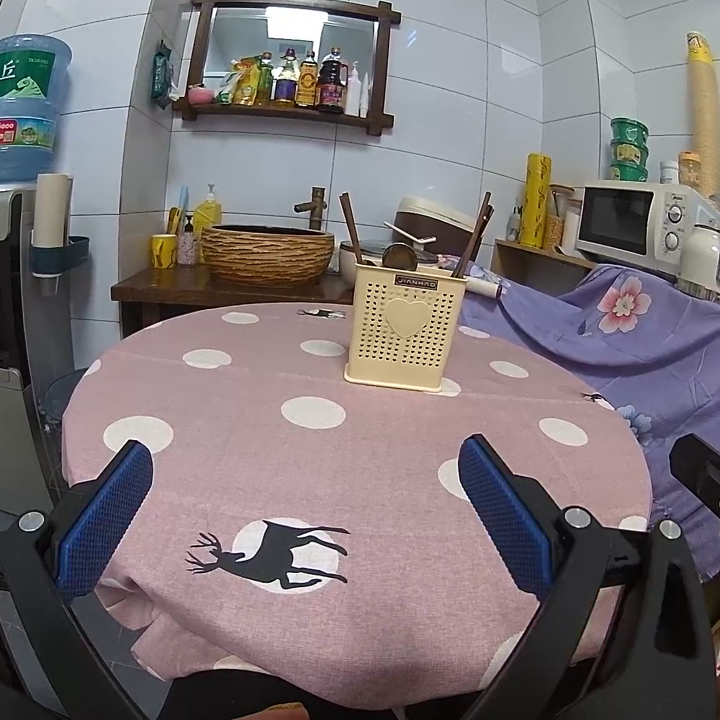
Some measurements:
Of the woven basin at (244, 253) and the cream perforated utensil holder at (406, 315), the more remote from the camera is the woven basin.
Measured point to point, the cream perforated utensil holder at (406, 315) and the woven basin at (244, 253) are 57 cm apart.
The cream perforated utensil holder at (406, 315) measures 13 cm across.
